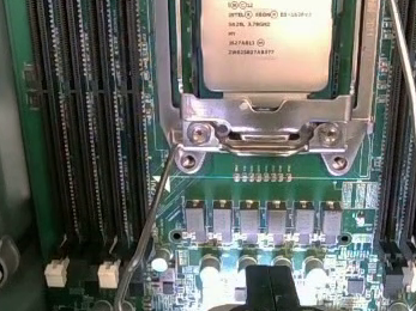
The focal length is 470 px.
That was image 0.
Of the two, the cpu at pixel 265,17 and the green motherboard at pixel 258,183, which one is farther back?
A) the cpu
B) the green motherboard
B

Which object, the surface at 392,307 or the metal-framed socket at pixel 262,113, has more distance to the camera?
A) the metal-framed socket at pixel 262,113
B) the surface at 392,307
B

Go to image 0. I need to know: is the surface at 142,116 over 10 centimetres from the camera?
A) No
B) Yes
B

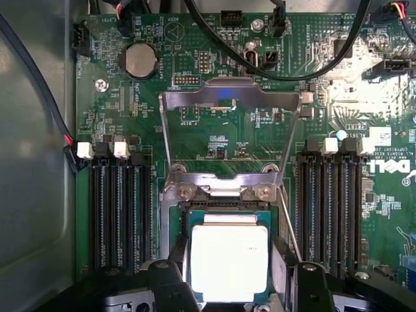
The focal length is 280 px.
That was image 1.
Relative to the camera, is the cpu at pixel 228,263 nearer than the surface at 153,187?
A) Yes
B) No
A

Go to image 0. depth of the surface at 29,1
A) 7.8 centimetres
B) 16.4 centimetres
B

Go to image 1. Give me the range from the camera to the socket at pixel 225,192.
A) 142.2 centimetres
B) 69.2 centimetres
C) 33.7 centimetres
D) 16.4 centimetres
D

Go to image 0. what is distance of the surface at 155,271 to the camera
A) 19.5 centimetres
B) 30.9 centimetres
A

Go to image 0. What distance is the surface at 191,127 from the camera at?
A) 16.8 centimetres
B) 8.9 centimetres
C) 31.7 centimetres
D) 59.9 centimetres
A

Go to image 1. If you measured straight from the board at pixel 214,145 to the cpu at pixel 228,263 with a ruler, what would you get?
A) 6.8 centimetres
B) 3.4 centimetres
A

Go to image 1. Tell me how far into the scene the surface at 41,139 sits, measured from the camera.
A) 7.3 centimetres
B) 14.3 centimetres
B

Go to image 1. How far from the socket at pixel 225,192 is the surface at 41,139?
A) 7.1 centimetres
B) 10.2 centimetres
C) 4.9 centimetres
B

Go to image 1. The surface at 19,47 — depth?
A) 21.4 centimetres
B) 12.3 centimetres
B

